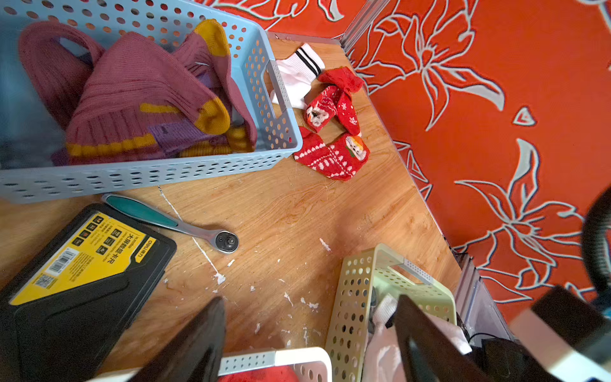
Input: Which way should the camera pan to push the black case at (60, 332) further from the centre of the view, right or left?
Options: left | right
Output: right
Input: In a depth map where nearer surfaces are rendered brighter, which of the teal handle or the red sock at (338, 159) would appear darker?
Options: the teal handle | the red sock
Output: the red sock
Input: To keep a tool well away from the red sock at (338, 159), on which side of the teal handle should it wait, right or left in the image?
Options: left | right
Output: left
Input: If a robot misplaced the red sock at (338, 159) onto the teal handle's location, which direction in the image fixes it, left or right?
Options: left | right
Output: right
